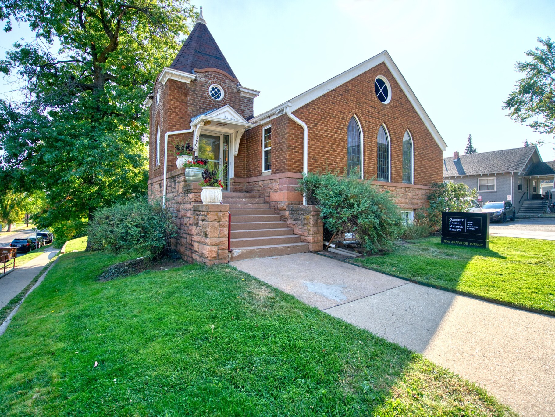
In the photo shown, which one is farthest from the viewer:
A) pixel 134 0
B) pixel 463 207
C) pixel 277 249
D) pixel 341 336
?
pixel 134 0

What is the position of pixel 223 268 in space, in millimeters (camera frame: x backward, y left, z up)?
(-6128, 1212, -1339)

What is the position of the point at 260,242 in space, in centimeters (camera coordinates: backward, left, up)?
(-752, 47, -94)

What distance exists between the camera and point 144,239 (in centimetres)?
725

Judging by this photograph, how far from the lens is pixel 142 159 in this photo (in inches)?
542

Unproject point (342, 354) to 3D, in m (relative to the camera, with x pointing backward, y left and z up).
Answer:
(-2.89, -0.68, -1.52)

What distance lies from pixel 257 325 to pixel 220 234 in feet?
11.0

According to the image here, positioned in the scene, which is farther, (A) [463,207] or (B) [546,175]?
(B) [546,175]

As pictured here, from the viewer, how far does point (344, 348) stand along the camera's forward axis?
3009 millimetres

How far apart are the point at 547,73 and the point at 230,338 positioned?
36.9 m

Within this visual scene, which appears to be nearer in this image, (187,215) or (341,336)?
(341,336)

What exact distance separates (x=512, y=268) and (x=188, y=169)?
7971mm

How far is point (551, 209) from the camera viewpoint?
24105 millimetres

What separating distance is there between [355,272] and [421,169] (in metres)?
9.62

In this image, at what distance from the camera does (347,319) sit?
377cm

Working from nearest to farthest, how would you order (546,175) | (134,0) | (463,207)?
1. (463,207)
2. (134,0)
3. (546,175)

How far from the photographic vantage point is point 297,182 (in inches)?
354

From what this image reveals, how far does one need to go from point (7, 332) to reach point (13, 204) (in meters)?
14.4

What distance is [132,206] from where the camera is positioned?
7877 mm

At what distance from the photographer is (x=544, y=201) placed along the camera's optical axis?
25.0 m

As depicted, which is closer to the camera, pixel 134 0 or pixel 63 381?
pixel 63 381

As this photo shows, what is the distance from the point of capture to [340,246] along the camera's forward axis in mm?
8425

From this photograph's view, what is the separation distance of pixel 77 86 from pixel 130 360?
18.1 m
